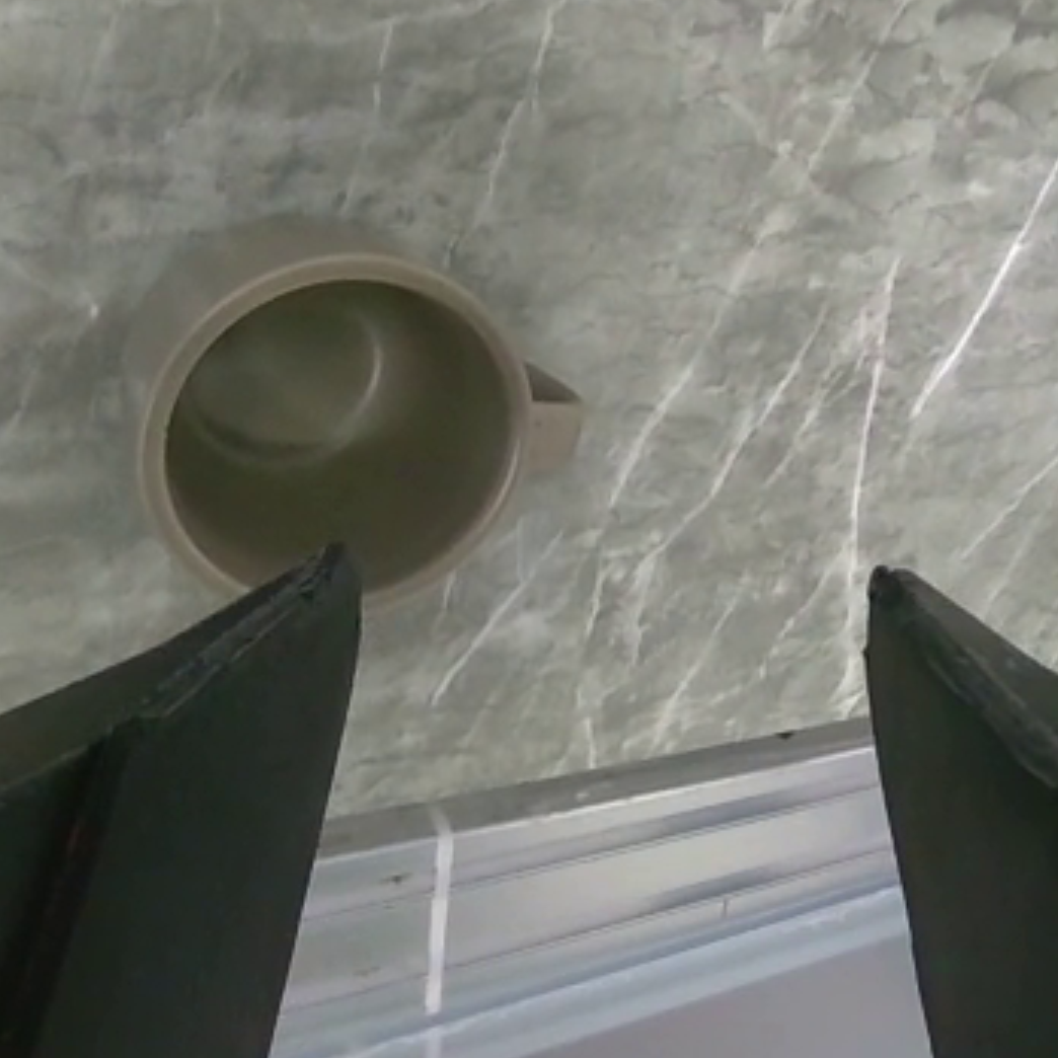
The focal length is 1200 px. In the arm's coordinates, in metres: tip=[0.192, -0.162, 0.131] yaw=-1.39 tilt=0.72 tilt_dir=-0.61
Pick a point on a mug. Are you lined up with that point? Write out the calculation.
Mug: pixel (329, 390)
Spot straight below the gripper: (328, 340)
Offset right in the image ≈ -0.001 m
Offset up in the image ≈ -0.010 m
Image right, in the arm's axes = (cos(yaw), sin(yaw)) = (cos(-1.39), sin(-1.39)) = (0.180, -0.984)
Image up, in the arm's axes = (-sin(yaw), cos(yaw)) = (0.984, 0.180)
Move = offset right · image right + offset up · image up = -0.001 · (0.180, -0.984) + (-0.010) · (0.984, 0.180) = (-0.010, -0.001) m
Target = tip + move = (0.192, -0.162) + (-0.010, -0.001) = (0.182, -0.163) m
Distance to move = √((-0.010)² + (-0.001)²) = 0.010 m
Lined up (within 0.02 m)? 0.010 < 0.02, so yes
